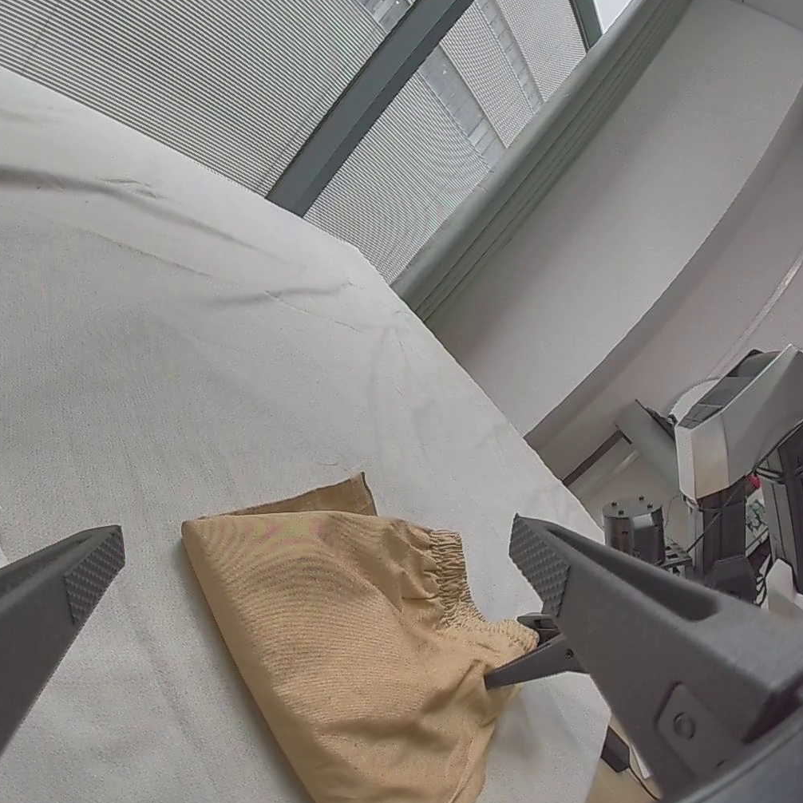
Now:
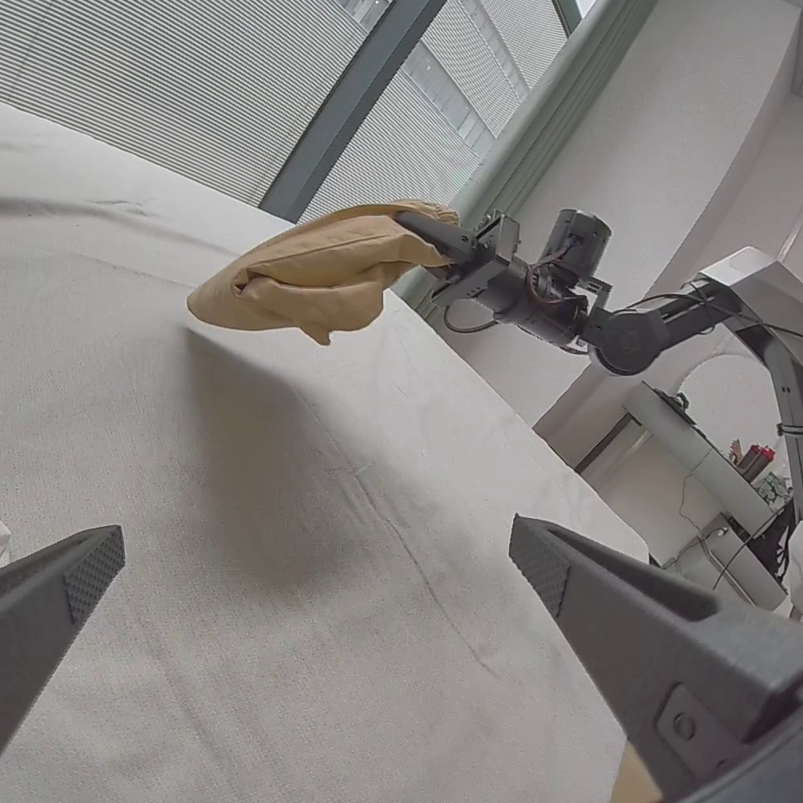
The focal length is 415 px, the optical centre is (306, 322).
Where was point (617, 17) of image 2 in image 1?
[637, 35]
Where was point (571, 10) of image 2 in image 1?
[592, 25]
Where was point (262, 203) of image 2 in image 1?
[269, 193]
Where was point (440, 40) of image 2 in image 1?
[458, 45]
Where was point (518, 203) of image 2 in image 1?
[525, 213]
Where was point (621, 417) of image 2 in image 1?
[611, 434]
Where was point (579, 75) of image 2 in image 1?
[594, 90]
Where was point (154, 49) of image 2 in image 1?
[172, 32]
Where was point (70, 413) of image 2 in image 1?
[68, 390]
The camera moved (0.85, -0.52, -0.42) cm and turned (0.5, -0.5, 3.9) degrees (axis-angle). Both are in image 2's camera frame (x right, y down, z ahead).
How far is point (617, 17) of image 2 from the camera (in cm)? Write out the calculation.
Match in image 1: (637, 35)
Lens distortion: too large to triangulate
Depth by eye ~ 141.0 cm
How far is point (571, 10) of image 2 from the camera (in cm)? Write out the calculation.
Match in image 1: (592, 25)
Lens distortion: too large to triangulate
Depth by eye ~ 152.5 cm
